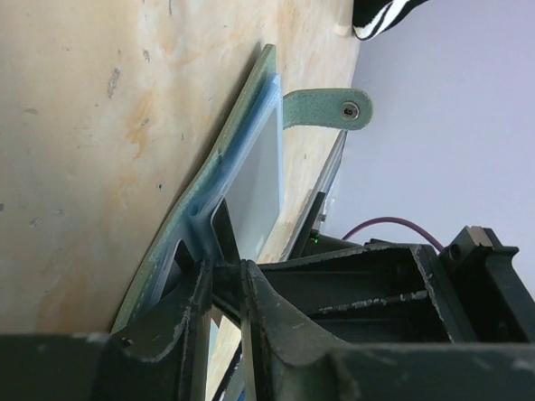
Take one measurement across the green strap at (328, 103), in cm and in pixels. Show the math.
Real size ~ 1.8 cm
Edge pixels: (328, 88), (328, 126)
Apparent size = 126 - 88 = 38 px
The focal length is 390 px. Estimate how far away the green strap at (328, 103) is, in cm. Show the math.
Depth = focal length * real size / apparent size = 390 * 1.8 / 38 = 18.5 cm
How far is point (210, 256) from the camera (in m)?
0.141
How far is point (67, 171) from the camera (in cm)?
7.5
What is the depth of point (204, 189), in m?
0.129
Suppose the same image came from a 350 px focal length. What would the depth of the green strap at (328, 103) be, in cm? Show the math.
Depth = focal length * real size / apparent size = 350 * 1.8 / 38 = 16.6 cm
